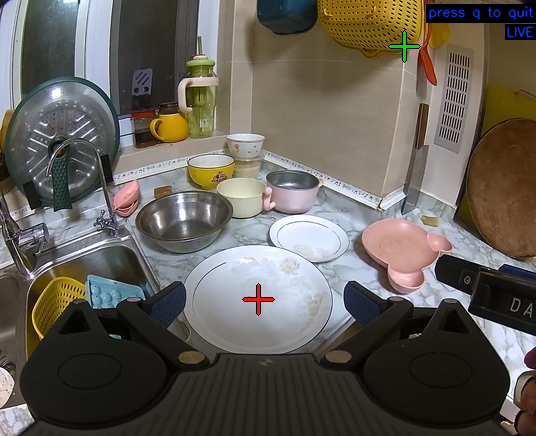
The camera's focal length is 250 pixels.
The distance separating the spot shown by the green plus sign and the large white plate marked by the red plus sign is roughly 513 mm.
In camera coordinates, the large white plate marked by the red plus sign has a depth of 347 mm.
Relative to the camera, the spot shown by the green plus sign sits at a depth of 328 mm.
